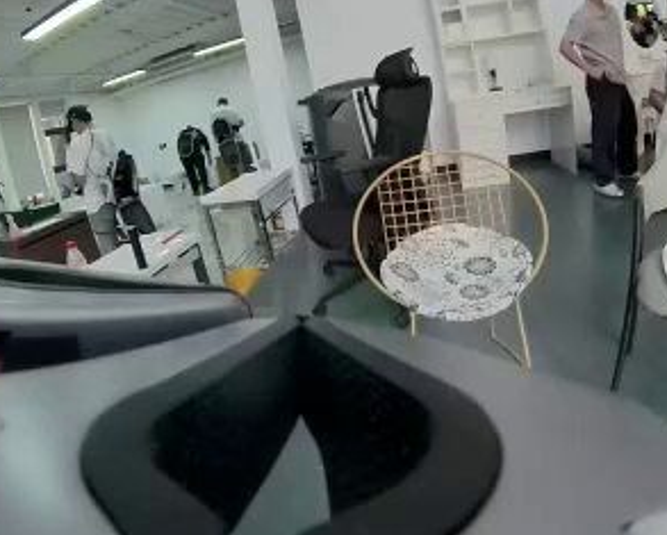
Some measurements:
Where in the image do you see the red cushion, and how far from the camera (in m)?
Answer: Can't see any red cushion
Point to a cushion.
Answer: column 456, row 265
